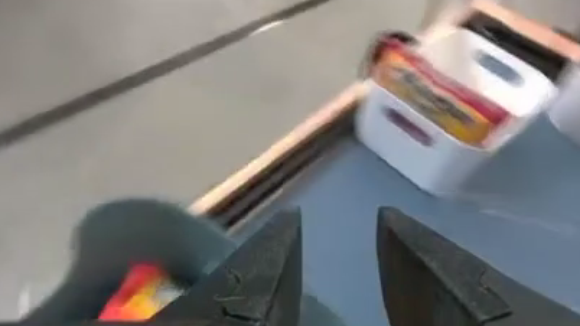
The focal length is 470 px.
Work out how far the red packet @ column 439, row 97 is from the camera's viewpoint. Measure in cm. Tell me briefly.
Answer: About 42.1 centimeters from the camera.
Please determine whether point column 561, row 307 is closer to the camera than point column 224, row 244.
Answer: Yes.
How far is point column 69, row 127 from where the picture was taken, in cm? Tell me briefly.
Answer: Approximately 158.0 centimeters.
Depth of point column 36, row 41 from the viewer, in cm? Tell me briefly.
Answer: About 187.4 centimeters.
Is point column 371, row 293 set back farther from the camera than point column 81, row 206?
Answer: No.
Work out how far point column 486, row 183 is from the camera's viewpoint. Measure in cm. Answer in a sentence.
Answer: I'd say 49.5 centimeters.
